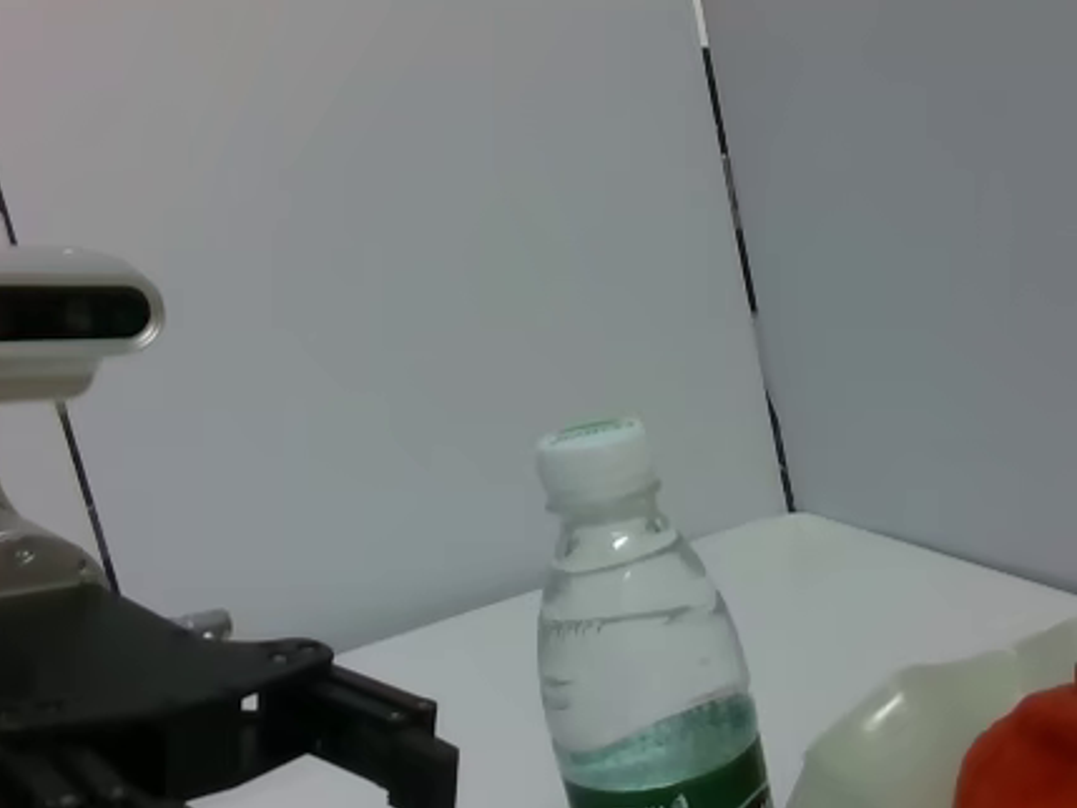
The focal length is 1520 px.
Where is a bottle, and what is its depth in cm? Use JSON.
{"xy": [641, 658], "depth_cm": 41.0}
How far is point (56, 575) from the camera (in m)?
0.438
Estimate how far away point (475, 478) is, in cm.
88.9
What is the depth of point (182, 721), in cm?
37.2
